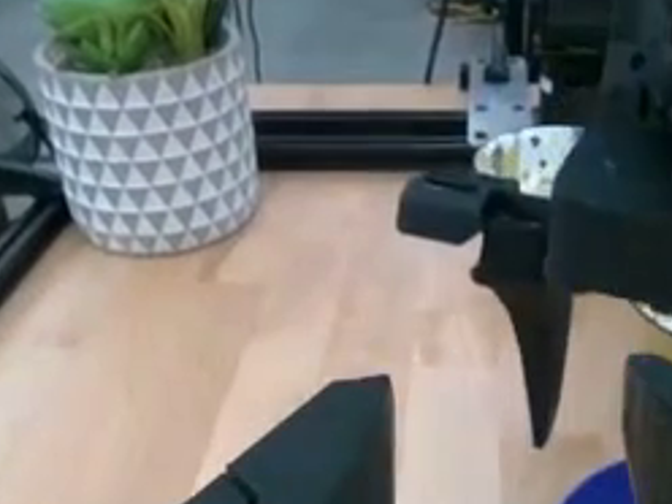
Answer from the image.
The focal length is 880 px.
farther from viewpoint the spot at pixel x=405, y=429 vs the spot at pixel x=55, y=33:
spot at pixel x=55, y=33
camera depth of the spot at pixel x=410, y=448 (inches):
16.6
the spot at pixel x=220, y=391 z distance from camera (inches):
18.4
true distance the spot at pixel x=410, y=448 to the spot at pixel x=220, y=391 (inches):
4.3
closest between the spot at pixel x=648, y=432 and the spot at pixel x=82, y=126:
spot at pixel x=648, y=432
